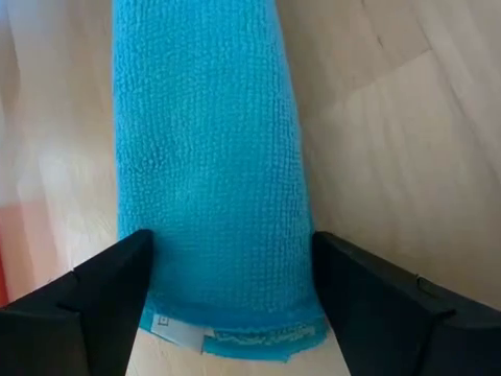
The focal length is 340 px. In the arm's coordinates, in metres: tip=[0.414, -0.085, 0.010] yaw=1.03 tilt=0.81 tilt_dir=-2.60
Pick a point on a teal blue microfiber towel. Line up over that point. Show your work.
Teal blue microfiber towel: at (212, 184)
Where the gripper would land: (233, 250)
Offset right in the image ~ -0.003 m
Offset up in the image ~ 0.022 m
Image right, in the arm's axes = (cos(yaw), sin(yaw)) = (cos(1.03), sin(1.03)) = (0.515, 0.857)
Image up, in the arm's axes = (-sin(yaw), cos(yaw)) = (-0.857, 0.515)
Move = offset right * image right + offset up * image up = -0.003 * (0.515, 0.857) + 0.022 * (-0.857, 0.515) = (-0.020, 0.009) m
Goal = tip + move = (0.414, -0.085) + (-0.020, 0.009) = (0.394, -0.076) m
Length of the move = sqrt((-0.020)**2 + 0.009**2) = 0.022 m
Lined up before moving (within 0.02 m)? 0.022 >= 0.02, so no
